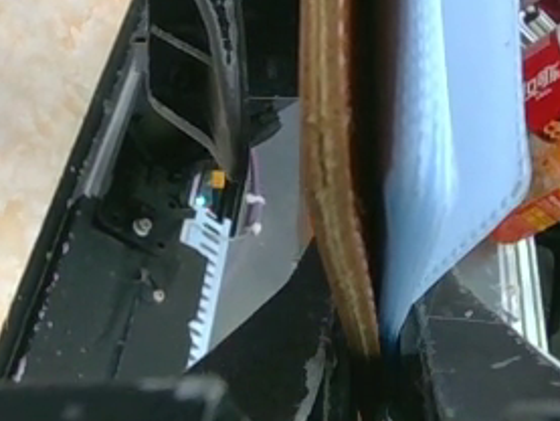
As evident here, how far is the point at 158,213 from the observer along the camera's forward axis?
686 mm

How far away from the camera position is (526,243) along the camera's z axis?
3.677 ft

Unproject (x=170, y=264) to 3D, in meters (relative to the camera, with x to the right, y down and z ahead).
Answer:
(-0.079, 0.039, 0.676)

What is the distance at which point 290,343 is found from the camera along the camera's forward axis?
9.5cm

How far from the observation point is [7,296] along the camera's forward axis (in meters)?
0.580

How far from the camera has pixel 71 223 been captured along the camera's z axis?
0.638 metres

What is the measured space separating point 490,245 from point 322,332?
97.9 cm

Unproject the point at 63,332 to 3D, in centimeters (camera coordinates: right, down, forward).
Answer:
(-13.7, 7.7, 59.3)

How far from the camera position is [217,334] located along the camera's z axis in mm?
682

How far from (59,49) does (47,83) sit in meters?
0.039

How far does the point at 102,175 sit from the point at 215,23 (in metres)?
0.459

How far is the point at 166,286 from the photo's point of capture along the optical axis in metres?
0.665

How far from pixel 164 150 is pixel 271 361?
24.67 inches

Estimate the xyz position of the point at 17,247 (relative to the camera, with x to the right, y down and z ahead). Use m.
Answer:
(-0.170, 0.023, 0.599)

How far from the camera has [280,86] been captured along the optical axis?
0.963 feet

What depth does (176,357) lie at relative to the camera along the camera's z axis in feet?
2.110
